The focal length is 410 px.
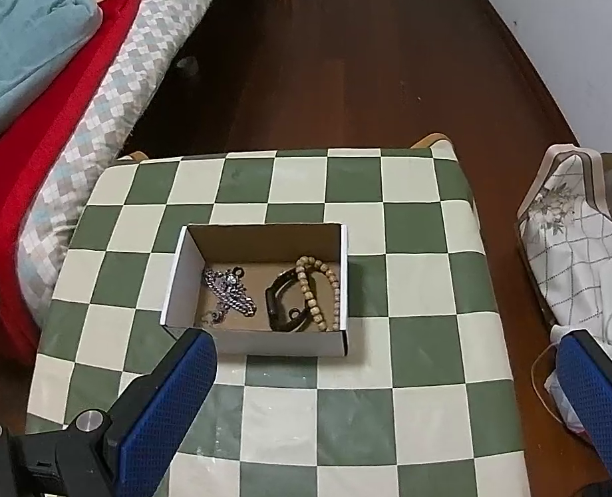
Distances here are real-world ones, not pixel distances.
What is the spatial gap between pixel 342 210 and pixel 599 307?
0.540m

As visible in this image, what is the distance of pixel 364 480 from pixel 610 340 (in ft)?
1.757

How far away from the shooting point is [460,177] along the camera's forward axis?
1.742ft

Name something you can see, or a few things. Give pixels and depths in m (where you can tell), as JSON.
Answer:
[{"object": "black bracelet", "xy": [283, 299]}, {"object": "small open cardboard box", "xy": [283, 340], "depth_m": 0.383}, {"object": "bed", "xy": [23, 63]}, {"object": "green-and-white checkered table", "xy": [336, 429], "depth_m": 0.376}, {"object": "silver chain", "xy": [229, 293]}]

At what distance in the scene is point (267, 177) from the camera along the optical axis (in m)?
0.566

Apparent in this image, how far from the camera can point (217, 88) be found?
148.1 cm

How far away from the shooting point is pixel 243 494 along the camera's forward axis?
348 millimetres

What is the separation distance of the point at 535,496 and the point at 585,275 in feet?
1.578

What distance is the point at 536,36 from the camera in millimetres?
1217

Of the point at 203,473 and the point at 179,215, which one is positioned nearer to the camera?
the point at 203,473

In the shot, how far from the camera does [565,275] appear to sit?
688 mm

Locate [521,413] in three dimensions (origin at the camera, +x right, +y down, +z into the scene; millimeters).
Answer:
(445, 369, 747)

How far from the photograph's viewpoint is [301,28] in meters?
1.700

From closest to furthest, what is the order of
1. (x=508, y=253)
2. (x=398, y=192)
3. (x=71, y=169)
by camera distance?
(x=398, y=192), (x=71, y=169), (x=508, y=253)

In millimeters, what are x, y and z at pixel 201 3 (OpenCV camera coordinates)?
(-357, -731, 1076)

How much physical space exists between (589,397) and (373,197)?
461 mm

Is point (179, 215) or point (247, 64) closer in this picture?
point (179, 215)

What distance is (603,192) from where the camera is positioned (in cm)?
74.3
